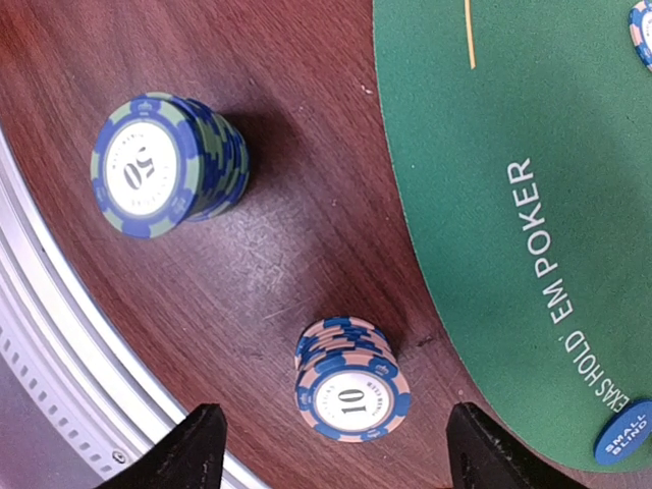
How far from the spot at (x=239, y=472) is the spot at (x=560, y=304)? Give it in millimetres. Tell me briefly.
=> 183 mm
How far from the spot at (x=519, y=335) is the spot at (x=380, y=153)? Give it in millimetres. Tell me briefly.
=> 94 mm
How far from the spot at (x=345, y=472) is the spot at (x=241, y=58)? Give it in millimetres. Tell me briefly.
=> 197 mm
Depth estimate for the spot at (x=345, y=472), please. Give it in millimetres. Answer in a sentence.
=> The camera is 152 mm from the spot at (x=345, y=472).
